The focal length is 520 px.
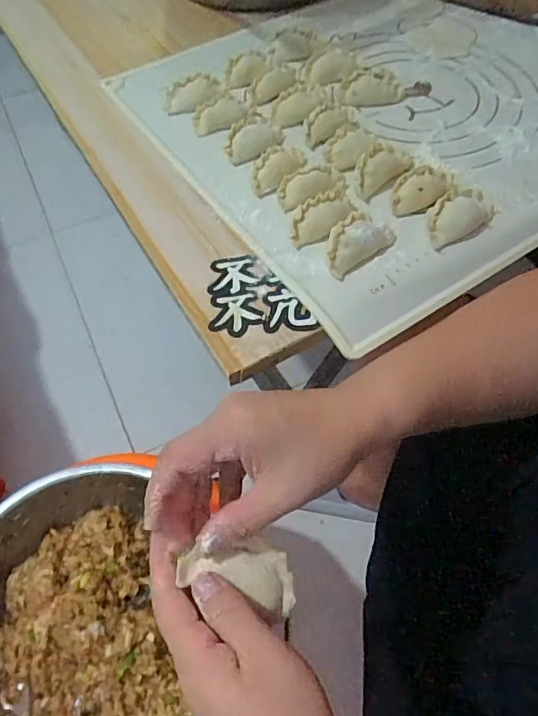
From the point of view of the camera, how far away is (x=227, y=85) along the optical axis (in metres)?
0.495

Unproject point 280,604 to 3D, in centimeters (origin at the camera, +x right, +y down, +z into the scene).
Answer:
(0.6, 13.9, 29.1)

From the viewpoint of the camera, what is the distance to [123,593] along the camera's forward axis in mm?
448

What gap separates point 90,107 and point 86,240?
0.669m

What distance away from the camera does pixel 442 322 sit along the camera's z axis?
1.187 ft

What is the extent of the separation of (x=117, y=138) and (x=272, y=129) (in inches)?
5.45

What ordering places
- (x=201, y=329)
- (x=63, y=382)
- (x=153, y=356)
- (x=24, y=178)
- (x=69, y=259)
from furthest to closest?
1. (x=24, y=178)
2. (x=69, y=259)
3. (x=63, y=382)
4. (x=153, y=356)
5. (x=201, y=329)

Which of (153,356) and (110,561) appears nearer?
(110,561)

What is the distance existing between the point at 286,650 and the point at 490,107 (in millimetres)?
475

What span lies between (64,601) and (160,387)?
1.531 ft

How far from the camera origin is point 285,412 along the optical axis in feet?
0.898

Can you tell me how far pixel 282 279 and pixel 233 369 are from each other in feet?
0.264

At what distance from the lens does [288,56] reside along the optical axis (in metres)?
0.519

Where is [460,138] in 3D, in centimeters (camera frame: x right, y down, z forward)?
(16.8, -19.3, 45.2)

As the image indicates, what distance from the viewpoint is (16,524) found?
444 millimetres

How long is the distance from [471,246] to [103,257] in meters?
0.822

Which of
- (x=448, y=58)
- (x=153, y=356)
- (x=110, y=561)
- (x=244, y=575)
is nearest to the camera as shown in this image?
(x=244, y=575)

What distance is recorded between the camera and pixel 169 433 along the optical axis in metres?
0.875

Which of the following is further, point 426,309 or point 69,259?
point 69,259

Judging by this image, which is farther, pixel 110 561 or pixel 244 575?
pixel 110 561

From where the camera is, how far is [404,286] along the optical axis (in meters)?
0.365

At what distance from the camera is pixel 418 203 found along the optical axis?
397mm

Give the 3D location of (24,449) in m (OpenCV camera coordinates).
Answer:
(-0.404, 0.152, 0.856)
